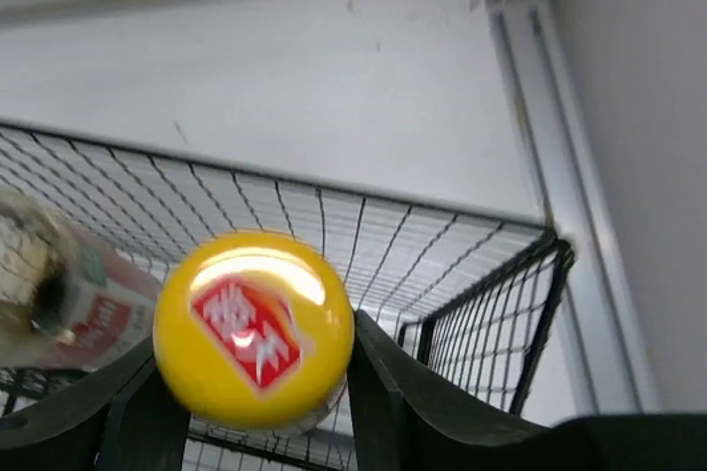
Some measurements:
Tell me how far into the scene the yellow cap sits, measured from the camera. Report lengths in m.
0.10 m.
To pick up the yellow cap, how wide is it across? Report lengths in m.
0.04 m.
